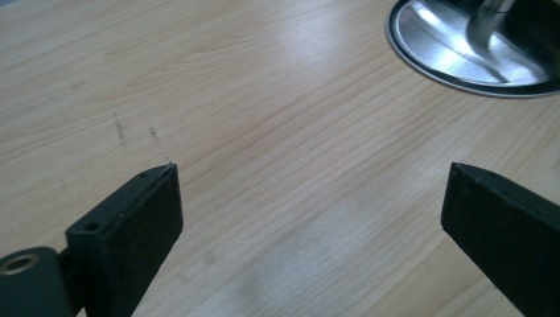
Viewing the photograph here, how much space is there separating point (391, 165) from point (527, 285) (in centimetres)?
10.4

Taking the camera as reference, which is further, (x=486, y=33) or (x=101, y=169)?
(x=486, y=33)

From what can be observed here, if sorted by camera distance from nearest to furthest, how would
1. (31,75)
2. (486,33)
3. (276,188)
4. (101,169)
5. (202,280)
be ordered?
(202,280)
(276,188)
(101,169)
(486,33)
(31,75)

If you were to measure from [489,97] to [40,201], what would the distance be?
0.30 metres

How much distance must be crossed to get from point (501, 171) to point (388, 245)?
0.08m

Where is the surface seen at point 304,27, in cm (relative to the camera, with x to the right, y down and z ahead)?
(2.3, -11.4, 24.9)

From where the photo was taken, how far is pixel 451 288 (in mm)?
129

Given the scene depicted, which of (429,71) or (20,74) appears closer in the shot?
(429,71)

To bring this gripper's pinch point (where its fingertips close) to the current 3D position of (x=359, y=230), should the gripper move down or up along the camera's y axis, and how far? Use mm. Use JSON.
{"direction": "down", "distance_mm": 31}

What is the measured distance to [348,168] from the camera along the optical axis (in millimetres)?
168

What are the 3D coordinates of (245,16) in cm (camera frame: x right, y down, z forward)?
(-3.2, -13.3, 26.7)

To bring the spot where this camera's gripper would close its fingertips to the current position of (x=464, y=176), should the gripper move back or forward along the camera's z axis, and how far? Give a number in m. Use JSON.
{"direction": "back", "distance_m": 0.028}

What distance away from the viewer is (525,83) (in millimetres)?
184

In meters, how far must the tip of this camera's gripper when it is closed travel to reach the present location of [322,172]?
0.06

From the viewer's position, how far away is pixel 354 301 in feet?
0.43

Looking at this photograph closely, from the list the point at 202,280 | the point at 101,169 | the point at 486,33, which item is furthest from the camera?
the point at 486,33

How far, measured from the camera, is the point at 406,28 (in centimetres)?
22.6

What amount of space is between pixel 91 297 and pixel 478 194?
99mm

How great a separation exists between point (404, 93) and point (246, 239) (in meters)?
0.14

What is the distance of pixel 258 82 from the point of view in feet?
0.71

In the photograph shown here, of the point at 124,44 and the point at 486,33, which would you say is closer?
the point at 486,33

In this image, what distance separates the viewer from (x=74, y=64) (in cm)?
25.5

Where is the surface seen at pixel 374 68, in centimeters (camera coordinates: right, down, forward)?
(7.1, -6.7, 21.2)

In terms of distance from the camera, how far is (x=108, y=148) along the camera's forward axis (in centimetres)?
19.6

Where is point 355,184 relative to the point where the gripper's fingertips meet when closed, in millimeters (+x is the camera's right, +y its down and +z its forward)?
(33, 8, 50)

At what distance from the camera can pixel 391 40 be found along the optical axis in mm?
224

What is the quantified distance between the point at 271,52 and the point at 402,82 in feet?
0.34
